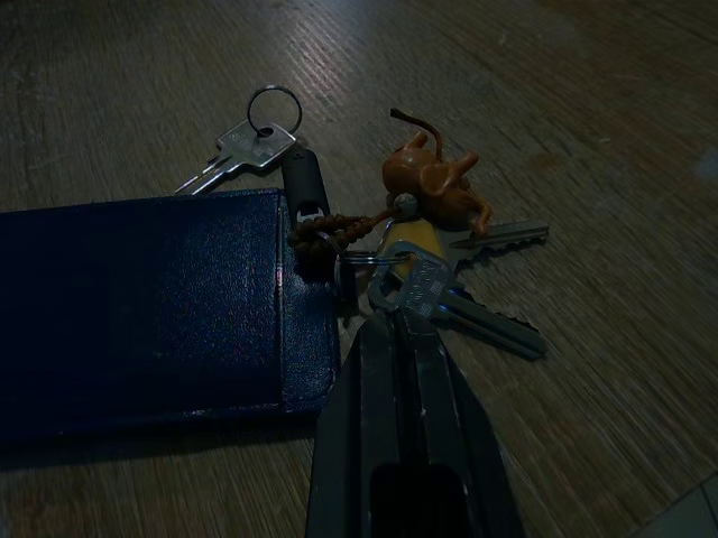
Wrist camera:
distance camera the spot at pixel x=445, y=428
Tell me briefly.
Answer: Around 2.7 inches.
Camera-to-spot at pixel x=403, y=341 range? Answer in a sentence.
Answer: Its depth is about 3.4 inches.
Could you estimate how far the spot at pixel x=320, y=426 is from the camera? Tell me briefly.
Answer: 2.9 inches or so.
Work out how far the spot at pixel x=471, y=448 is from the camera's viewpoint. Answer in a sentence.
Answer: Its depth is about 2.6 inches.
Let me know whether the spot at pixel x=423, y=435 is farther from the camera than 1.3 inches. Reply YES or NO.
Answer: YES
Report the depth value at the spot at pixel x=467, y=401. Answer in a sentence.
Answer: It's 2.9 inches away.
